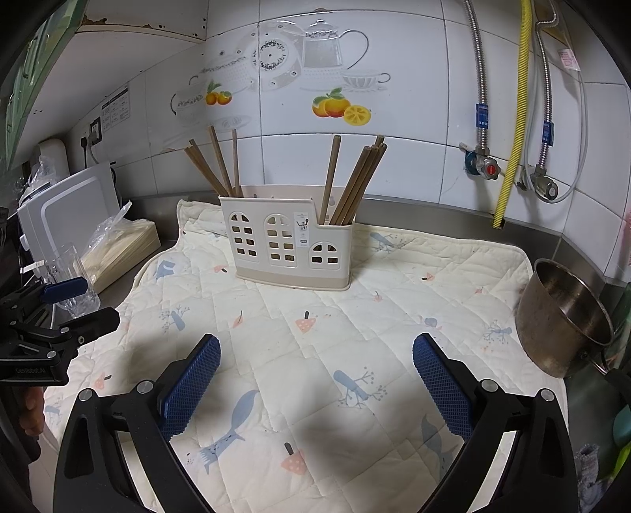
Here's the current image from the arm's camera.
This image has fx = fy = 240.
Can you tell if the surface at (386, 100) is more than 0.2 m away from the camera? Reply YES or NO. YES
From the camera's point of view, is the surface at (497, 141) or the surface at (202, 148) farther away? surface at (202, 148)
nearer the camera? the surface at (339, 322) or the surface at (279, 386) surface at (279, 386)
